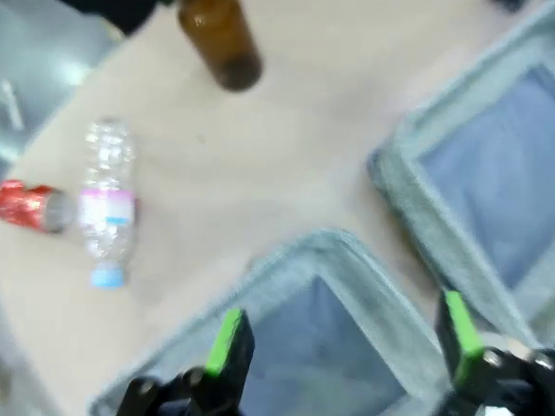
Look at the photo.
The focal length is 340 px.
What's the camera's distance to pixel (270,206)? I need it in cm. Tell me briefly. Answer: The estimated depth of pixel (270,206) from the camera is 32.4 cm.
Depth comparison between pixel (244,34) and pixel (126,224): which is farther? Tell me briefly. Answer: Of pixel (244,34) and pixel (126,224), the camera is farther from pixel (126,224).
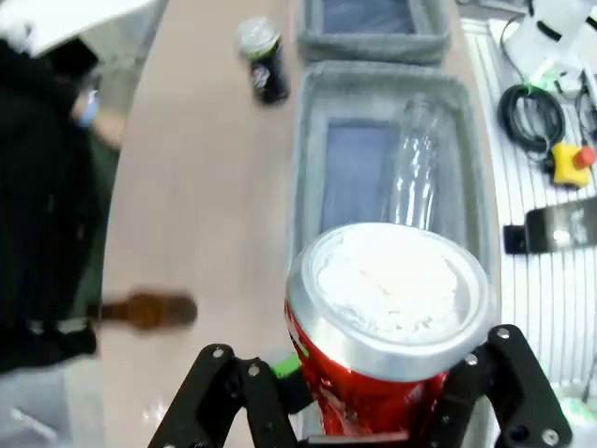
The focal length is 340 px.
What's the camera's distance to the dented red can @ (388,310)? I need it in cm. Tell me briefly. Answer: The estimated depth of the dented red can @ (388,310) from the camera is 8.6 cm.
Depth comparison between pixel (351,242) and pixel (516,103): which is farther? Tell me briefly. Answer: Of pixel (351,242) and pixel (516,103), the camera is farther from pixel (516,103).
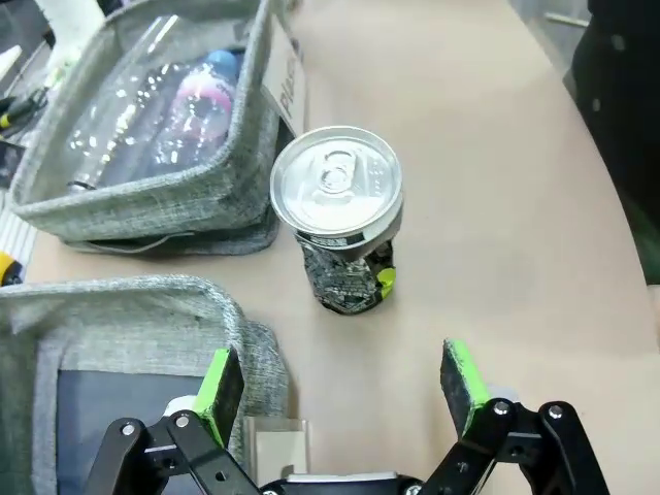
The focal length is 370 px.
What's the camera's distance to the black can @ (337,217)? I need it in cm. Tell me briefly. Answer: The estimated depth of the black can @ (337,217) from the camera is 14.3 cm.
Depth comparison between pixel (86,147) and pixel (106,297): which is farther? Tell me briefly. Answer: Of pixel (86,147) and pixel (106,297), the camera is farther from pixel (86,147).
